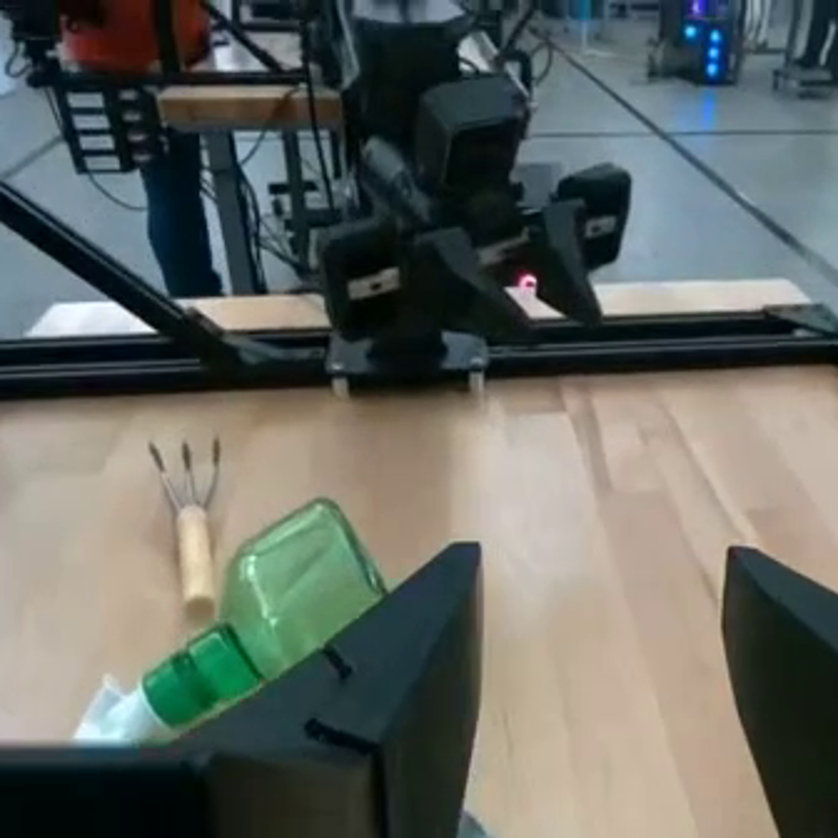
The wooden tool handle lies roughly 40.2 centimeters from the fingertips.
